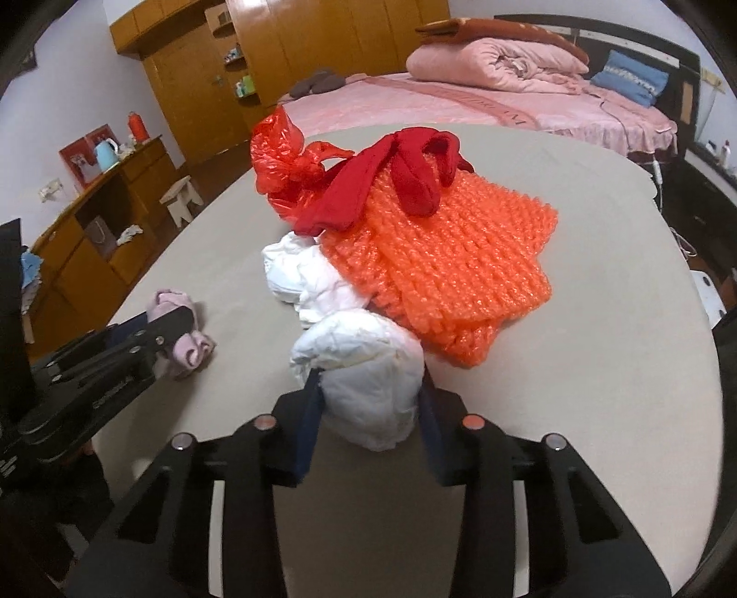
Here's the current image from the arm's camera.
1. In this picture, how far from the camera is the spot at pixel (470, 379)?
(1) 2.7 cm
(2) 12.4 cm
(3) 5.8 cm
2
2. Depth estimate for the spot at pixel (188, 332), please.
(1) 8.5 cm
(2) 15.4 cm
2
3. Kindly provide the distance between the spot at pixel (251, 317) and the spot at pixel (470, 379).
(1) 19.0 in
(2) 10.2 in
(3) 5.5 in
3
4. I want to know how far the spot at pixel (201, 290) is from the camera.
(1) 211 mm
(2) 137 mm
1
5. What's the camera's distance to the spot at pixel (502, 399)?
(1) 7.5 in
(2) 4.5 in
2
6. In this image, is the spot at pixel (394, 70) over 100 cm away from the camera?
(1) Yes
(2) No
1
